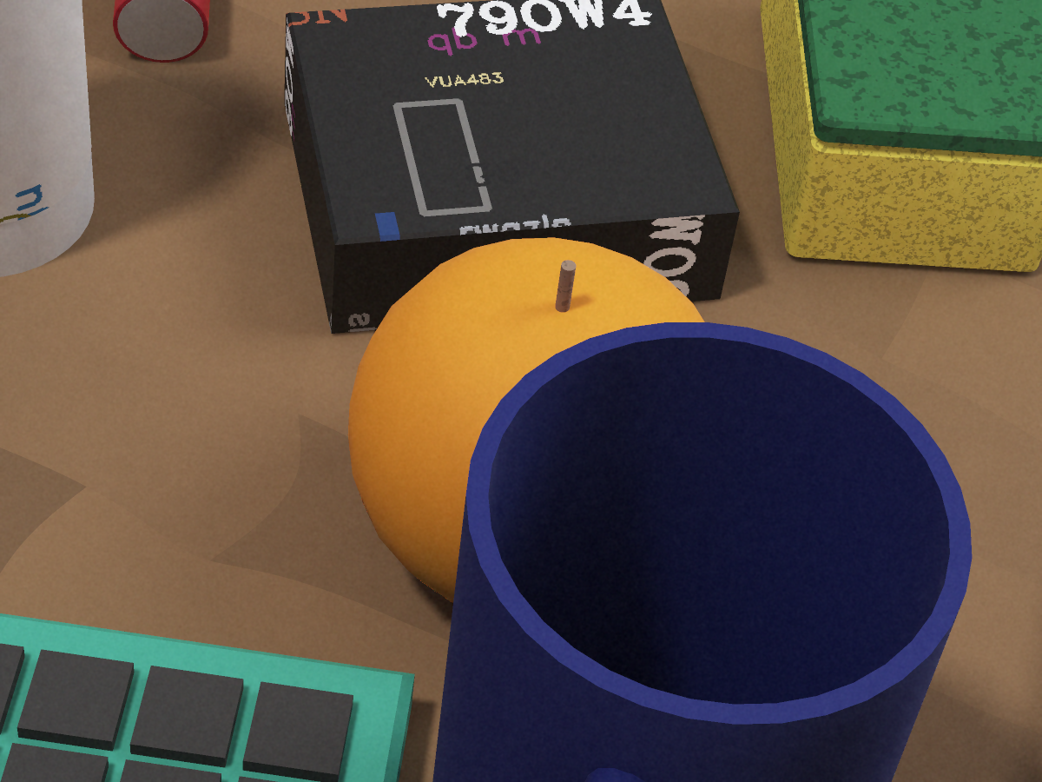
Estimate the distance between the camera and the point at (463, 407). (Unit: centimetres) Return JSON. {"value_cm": 38.8}
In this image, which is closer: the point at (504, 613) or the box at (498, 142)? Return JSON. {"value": "point at (504, 613)"}
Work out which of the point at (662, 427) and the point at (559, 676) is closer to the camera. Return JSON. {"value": "point at (559, 676)"}
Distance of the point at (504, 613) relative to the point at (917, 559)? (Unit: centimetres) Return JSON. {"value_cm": 6.6}
